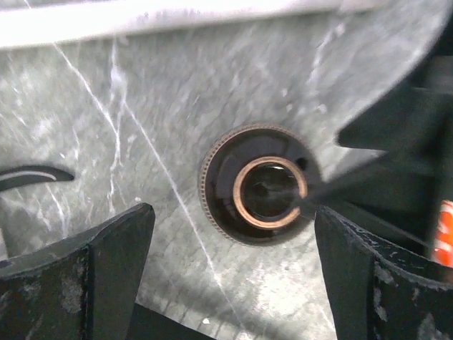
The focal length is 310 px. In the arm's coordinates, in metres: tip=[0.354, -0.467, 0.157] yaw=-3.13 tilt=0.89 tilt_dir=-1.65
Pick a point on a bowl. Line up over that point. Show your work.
Bowl: pixel (258, 185)
Where the gripper would land: (226, 196)
Error right in the image ≈ 0.023 m
Error up in the image ≈ 0.009 m
Image right, in the arm's axes = (cos(yaw), sin(yaw)) = (cos(-3.13), sin(-3.13)) = (-1.000, -0.012)
Image up, in the arm's axes = (-sin(yaw), cos(yaw)) = (0.012, -1.000)
Move = error right × image right + error up × image up = 0.023 × (-1.000, -0.012) + 0.009 × (0.012, -1.000) = (-0.023, -0.009) m
Goal = tip + move = (0.354, -0.467) + (-0.023, -0.009) = (0.331, -0.476) m
Distance to move = √((-0.023)² + (-0.009)²) = 0.025 m
Lined up before the move (within 0.02 m)? 0.025 ≥ 0.02, so no
